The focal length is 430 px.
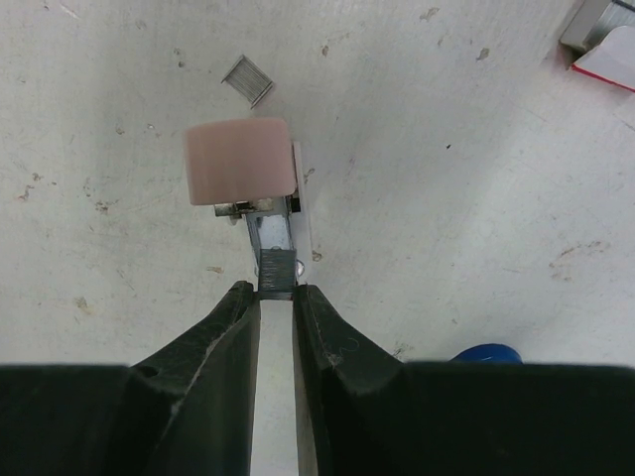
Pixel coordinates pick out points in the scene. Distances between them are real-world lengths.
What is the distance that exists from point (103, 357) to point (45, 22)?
15.4 cm

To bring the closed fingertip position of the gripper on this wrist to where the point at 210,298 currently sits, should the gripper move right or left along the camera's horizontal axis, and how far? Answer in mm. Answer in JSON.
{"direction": "left", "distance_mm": 33}

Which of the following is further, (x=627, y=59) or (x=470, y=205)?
(x=470, y=205)

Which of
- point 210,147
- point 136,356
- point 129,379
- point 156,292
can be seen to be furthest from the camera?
point 136,356

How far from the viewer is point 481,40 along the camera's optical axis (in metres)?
0.14

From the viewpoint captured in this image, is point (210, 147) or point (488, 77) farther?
point (488, 77)

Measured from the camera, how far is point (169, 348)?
84 mm

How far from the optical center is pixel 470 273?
0.19 meters

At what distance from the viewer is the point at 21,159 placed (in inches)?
5.79

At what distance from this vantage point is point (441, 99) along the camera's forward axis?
0.15 m

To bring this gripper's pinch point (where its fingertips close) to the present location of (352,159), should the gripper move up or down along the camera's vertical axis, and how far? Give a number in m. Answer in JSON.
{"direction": "up", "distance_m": 0.047}

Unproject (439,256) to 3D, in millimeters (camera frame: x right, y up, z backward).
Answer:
(51, -8, -186)

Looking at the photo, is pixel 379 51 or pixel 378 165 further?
pixel 378 165

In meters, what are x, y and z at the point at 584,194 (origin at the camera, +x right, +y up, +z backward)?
(0.103, 0.017, -0.174)

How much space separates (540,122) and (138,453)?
0.16m

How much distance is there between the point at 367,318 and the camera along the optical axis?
8.07 inches

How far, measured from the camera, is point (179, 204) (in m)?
0.16

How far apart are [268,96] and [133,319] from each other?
122 millimetres

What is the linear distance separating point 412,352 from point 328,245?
0.265 feet

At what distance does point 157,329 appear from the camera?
200mm

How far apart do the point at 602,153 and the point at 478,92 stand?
0.06m

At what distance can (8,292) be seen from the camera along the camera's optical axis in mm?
181

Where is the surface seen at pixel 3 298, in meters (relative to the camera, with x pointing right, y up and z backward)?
(-0.142, -0.028, -0.183)

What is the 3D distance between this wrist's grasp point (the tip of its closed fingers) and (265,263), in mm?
12

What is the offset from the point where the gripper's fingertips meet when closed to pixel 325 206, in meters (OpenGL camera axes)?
(0.018, 0.030, -0.020)

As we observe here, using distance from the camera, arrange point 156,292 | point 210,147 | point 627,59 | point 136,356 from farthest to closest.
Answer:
point 136,356 → point 156,292 → point 627,59 → point 210,147

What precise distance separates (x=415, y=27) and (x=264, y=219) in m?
0.08
